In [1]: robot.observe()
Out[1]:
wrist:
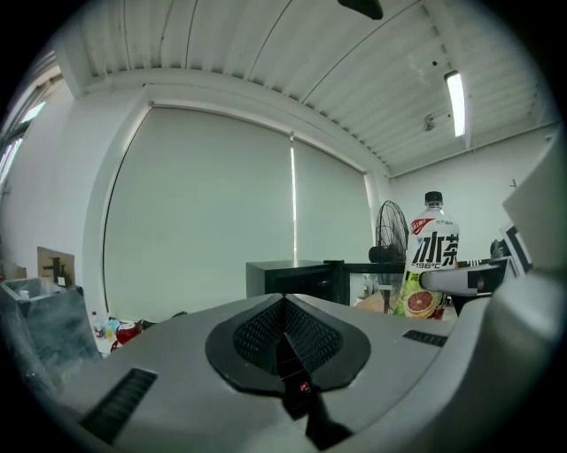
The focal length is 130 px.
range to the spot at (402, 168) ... 2352 millimeters
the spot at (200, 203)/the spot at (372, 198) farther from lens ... the spot at (372, 198)
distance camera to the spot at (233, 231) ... 1138 millimeters
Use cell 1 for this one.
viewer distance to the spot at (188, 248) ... 945 millimeters
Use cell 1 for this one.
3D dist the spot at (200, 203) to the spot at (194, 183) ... 198 millimeters
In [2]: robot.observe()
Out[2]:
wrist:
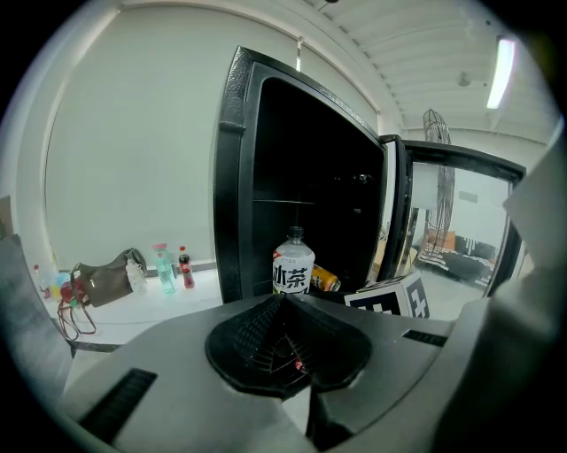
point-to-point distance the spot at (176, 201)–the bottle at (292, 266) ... 759 millimeters
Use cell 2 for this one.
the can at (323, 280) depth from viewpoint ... 393 millimeters
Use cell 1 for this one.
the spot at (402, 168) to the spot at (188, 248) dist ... 4072 millimeters
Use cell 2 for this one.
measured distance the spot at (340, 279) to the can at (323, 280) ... 64 millimeters
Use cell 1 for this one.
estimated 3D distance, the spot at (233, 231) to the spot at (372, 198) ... 2492 millimeters
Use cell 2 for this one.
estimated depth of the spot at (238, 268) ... 126 millimeters
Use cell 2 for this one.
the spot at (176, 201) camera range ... 628 millimeters
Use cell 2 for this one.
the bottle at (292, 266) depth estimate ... 237 millimeters
